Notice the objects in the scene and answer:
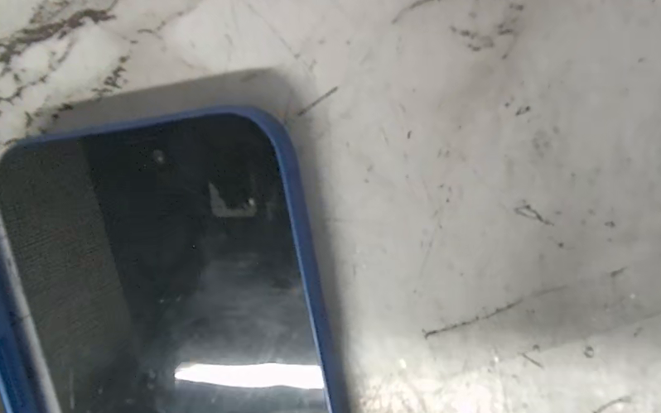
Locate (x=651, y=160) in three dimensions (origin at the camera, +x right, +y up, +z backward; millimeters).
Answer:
(68, 9, -107)

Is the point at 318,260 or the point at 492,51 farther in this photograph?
the point at 318,260

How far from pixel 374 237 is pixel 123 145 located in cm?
5.8

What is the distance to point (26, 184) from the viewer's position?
14.2cm

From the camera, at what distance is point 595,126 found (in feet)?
0.360

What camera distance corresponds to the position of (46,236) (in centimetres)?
14.4

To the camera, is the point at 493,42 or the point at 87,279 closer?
the point at 493,42

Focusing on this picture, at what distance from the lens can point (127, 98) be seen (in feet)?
0.461

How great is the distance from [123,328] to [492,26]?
0.108m

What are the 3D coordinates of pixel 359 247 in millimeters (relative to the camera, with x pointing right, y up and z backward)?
(8, -9, -130)

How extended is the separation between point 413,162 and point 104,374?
9.1cm

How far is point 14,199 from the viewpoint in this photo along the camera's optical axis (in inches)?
5.65

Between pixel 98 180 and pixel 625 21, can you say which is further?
pixel 98 180

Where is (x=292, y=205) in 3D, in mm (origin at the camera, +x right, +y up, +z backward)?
(-7, 0, -124)

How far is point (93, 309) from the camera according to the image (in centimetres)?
14.5

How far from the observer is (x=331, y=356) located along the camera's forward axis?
135 mm

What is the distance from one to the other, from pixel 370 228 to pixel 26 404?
0.329 feet

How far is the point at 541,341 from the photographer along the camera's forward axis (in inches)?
4.77

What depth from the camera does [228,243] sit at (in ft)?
0.427

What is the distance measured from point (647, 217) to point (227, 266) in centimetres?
9.3

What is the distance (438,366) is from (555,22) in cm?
7.7
